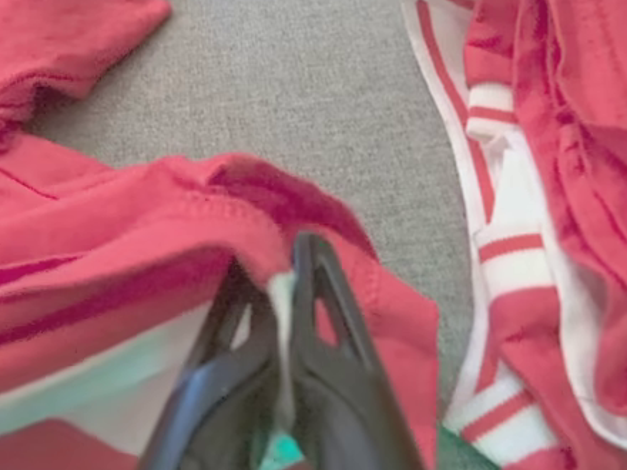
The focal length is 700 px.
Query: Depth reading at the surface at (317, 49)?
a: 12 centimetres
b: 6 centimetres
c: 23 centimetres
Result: c
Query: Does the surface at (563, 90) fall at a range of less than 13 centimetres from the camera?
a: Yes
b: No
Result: b
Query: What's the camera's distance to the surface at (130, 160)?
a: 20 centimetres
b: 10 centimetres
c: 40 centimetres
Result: a
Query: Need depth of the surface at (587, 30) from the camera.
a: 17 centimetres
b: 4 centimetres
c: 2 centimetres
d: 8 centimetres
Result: a
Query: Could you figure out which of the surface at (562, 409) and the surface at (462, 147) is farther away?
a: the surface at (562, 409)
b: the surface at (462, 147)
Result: b
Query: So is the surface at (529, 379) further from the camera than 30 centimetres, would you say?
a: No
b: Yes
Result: a
